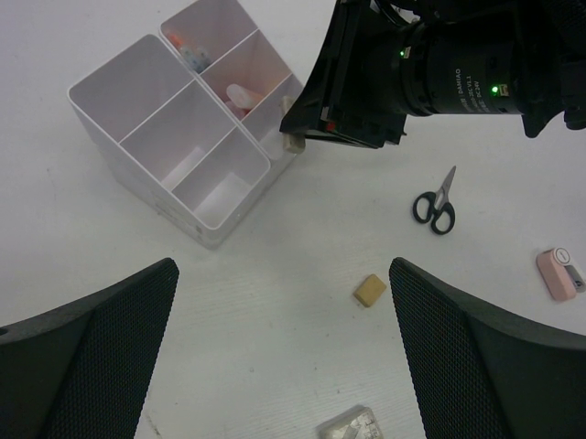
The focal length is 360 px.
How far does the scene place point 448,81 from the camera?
0.195 m

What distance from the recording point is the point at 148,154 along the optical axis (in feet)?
1.093

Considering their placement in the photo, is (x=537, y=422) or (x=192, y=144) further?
(x=192, y=144)

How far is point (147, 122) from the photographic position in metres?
0.298

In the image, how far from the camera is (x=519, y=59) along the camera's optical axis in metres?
0.166

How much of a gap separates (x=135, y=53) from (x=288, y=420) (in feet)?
1.191

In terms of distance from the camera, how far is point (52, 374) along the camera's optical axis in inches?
3.00

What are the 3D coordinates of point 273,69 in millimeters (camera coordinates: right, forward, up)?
(-28, 390, 167)

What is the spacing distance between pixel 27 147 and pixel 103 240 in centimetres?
13.6

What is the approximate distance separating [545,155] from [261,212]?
46.7cm

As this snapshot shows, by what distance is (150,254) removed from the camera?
36.9 centimetres

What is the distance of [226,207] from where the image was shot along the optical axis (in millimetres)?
404

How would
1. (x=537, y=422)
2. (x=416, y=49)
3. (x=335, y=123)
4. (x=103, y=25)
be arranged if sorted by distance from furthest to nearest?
(x=103, y=25), (x=335, y=123), (x=416, y=49), (x=537, y=422)

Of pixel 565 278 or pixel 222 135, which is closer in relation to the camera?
pixel 222 135

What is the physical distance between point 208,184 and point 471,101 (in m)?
0.266

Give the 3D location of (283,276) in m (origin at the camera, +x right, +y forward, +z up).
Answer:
(-0.017, 0.393, -0.060)

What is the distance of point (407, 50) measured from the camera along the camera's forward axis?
0.211 metres

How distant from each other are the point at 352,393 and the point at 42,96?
0.474 meters

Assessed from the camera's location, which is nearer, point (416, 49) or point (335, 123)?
point (416, 49)

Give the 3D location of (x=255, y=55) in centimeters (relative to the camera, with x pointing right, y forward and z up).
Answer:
(-4.6, 38.1, 17.9)

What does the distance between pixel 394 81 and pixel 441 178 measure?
0.305 metres

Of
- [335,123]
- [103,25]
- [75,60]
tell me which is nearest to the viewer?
[335,123]

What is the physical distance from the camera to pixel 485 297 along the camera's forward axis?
44.2 centimetres
